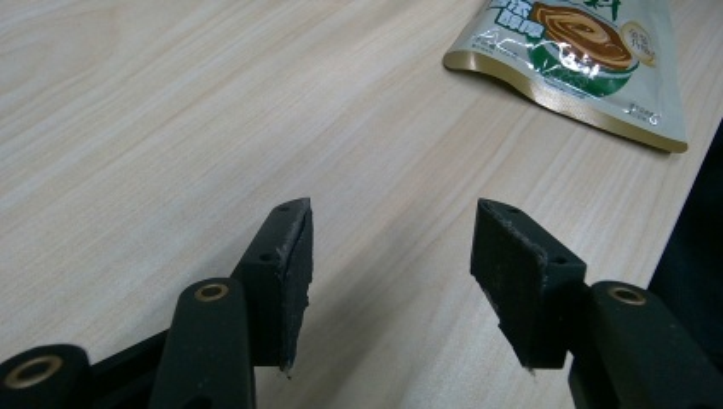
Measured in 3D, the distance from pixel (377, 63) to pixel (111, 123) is 11.6 cm.
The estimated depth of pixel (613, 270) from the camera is 15.4 cm.
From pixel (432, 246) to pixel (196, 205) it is 9.1 cm.
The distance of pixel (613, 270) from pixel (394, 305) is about 9.6 cm.
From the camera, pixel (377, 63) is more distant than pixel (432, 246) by 3.2 cm.
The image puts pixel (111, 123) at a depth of 14.4 cm.
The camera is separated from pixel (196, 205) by 13.7 cm.
